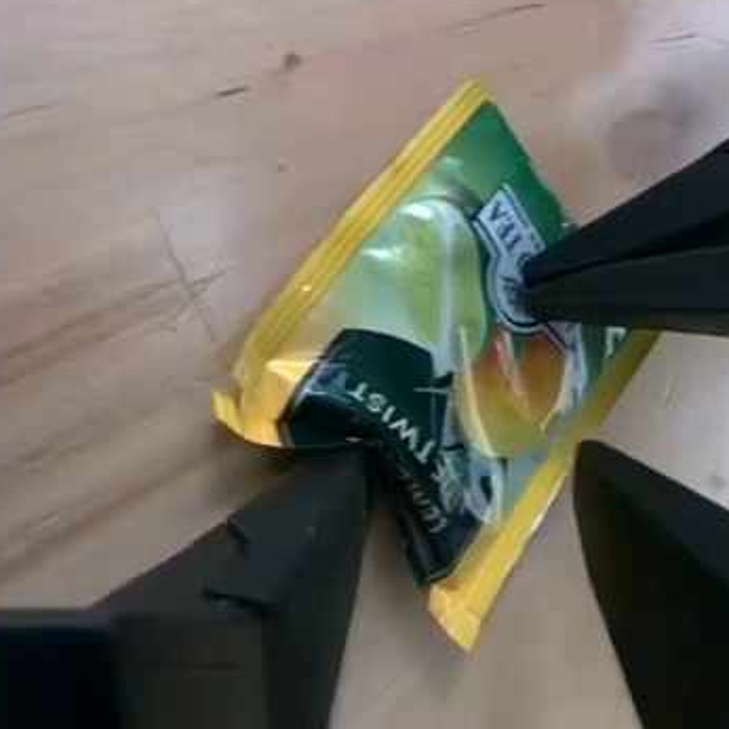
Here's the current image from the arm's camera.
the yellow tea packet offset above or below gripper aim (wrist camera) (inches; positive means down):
-1.1
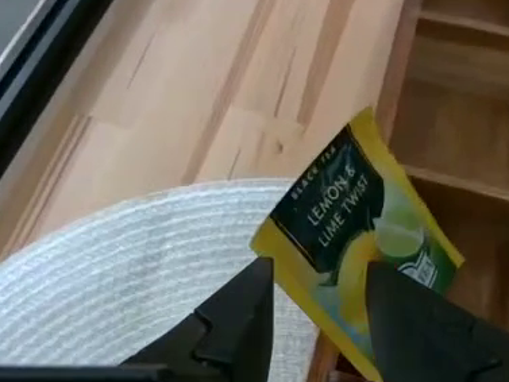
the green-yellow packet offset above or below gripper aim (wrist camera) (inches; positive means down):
-0.4
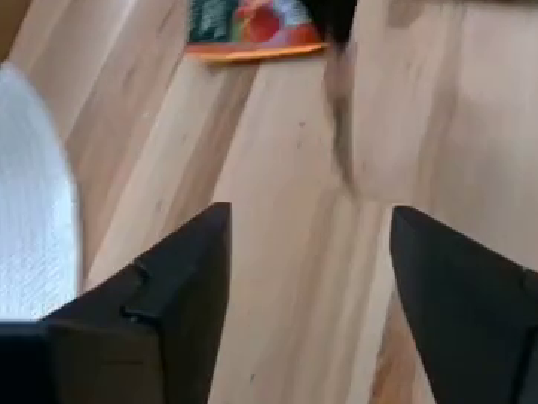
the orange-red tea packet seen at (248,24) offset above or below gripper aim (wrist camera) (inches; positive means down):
-1.1
